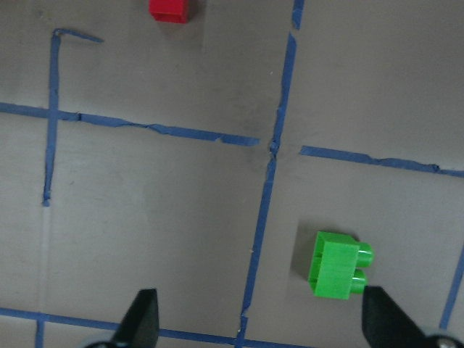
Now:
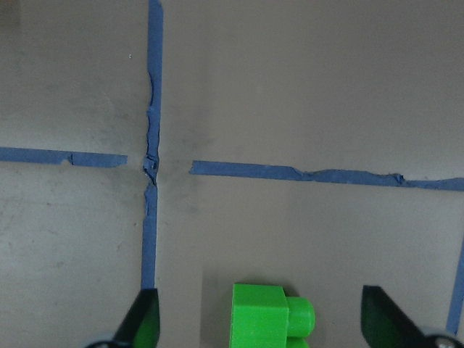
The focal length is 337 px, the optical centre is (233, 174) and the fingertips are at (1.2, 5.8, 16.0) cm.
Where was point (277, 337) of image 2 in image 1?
[350, 264]
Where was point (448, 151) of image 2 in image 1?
out of view
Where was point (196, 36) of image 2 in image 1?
[315, 63]
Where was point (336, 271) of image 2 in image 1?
[388, 228]
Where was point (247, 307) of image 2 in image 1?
[334, 243]
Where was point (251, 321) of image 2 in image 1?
[334, 253]
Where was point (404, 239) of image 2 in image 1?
[435, 209]
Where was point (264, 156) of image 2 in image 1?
[349, 146]
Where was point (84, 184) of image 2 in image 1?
[228, 156]
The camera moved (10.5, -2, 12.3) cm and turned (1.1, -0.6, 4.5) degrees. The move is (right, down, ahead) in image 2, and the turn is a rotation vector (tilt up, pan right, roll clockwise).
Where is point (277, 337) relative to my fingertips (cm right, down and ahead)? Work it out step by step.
In image 1: (350, 264)
Lens distortion: small
Without the rotation = (350, 264) rotated by (-1.1, 0.6, -4.5) degrees = (362, 262)
Parallax in x = 362 - 277 = 85 px
Pixels from centre = 362 - 233 = 129 px
Depth = (focal length × move right - pixels from centre × move ahead) / parallax = (337 × 10.5 - 129 × 12.3) / 85 = (3538.5 - 1586.7) / 85 = 1951.8 / 85 = 23.0 cm
Right of the camera = (x - centre x) × depth / focal length = (277 - 233) × 23.0 / 337 = 3.0 cm
Down from the camera = (y - centre y) × depth / focal length = (337 - 174) × 23.0 / 337 = 11.1 cm
Offset = (right, down, depth) - fingertips = (3.0, 11.1, 23.0) - (1.2, 5.8, 16.0) = (1.8, 5.3, 7.0) cm
Is that point where the fingertips would close? no
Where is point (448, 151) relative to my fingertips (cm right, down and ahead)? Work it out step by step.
In image 1: out of view, so can't triangulate
Depth ≈ 24.1 cm
Right of the camera = (x - centre x) × depth / focal length = (448 - 233) × 24.1 / 337 = 15.4 cm
Down from the camera = (y - centre y) × depth / focal length = (151 - 174) × 24.1 / 337 = -1.6 cm
Offset = (right, down, depth) - fingertips = (15.4, -1.6, 24.1) - (1.2, 5.8, 16.0) = (14.2, -7.4, 8.1) cm
Is that point where the fingertips would close? no
